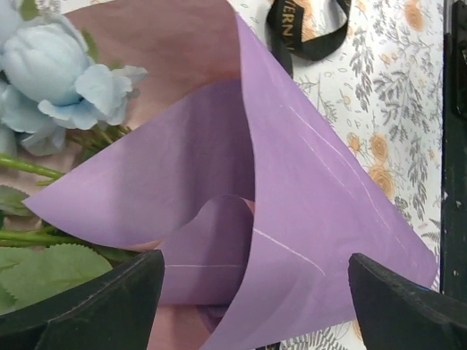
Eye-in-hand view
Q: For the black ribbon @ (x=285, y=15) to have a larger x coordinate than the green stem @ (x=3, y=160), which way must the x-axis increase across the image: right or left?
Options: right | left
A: right
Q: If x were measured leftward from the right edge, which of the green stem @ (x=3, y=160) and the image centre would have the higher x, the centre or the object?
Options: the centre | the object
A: the object
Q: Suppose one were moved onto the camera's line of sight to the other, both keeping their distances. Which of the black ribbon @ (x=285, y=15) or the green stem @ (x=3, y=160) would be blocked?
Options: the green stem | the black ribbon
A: the black ribbon
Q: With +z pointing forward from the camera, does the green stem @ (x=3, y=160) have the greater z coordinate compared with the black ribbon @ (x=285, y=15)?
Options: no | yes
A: no
